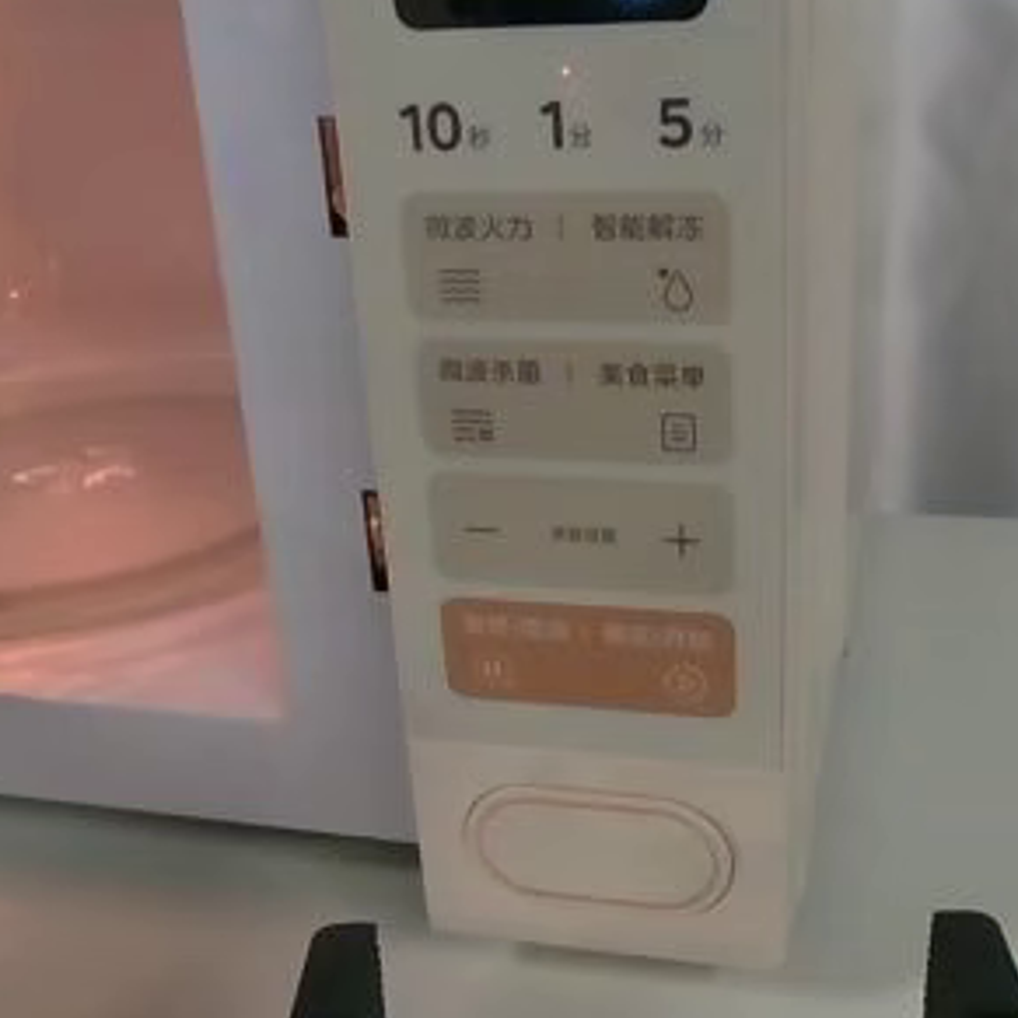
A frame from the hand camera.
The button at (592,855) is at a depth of 11.4in.
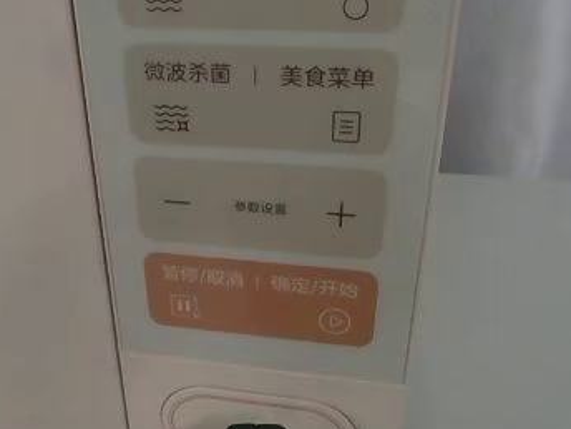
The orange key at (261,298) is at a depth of 6.5in.
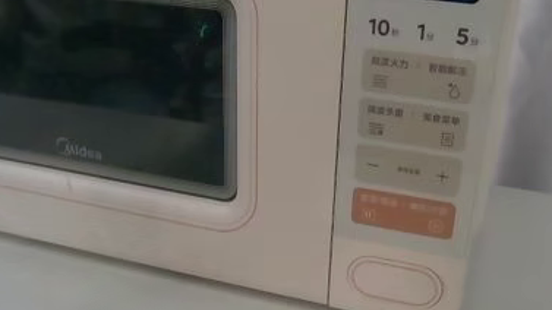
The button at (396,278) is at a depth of 13.5in.
